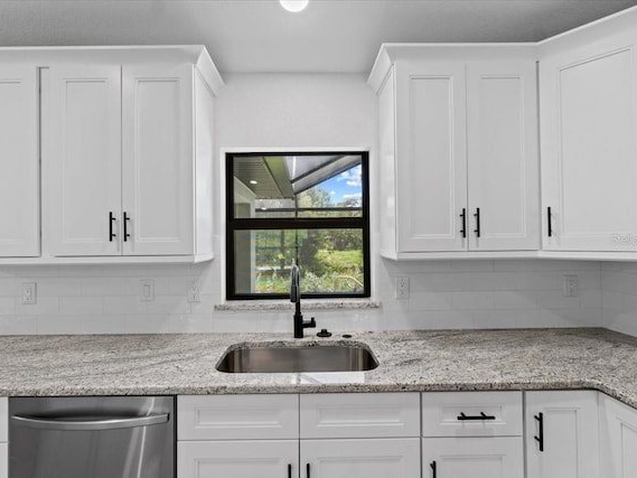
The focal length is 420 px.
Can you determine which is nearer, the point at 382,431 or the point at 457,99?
the point at 382,431

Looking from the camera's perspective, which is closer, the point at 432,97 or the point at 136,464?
the point at 136,464

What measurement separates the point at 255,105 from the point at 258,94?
2.5 inches

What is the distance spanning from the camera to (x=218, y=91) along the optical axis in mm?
2329

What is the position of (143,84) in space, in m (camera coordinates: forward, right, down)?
(1.93, -0.81, -0.71)

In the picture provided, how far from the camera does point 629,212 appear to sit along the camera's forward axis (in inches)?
66.8

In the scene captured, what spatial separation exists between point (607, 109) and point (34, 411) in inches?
98.5

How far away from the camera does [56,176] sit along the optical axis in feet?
6.24

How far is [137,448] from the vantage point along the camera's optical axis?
4.90 ft

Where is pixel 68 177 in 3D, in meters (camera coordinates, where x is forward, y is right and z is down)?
(1.90, -1.14, -0.28)

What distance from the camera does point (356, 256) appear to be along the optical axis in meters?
2.50

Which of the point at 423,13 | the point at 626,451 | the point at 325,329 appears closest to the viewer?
the point at 626,451

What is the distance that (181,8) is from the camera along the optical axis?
1.75 meters

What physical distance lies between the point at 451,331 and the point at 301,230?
1011 mm

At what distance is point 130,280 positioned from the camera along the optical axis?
2270 millimetres

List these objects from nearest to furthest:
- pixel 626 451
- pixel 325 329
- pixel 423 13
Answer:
pixel 626 451
pixel 423 13
pixel 325 329

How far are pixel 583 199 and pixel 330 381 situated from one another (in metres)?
1.33

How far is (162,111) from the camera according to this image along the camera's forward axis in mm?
1926

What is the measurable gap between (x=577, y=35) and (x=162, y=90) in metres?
1.84

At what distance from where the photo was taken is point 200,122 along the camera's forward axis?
2063 mm

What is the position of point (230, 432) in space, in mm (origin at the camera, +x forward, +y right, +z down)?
(1515, -321, 701)

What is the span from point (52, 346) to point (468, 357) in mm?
1957
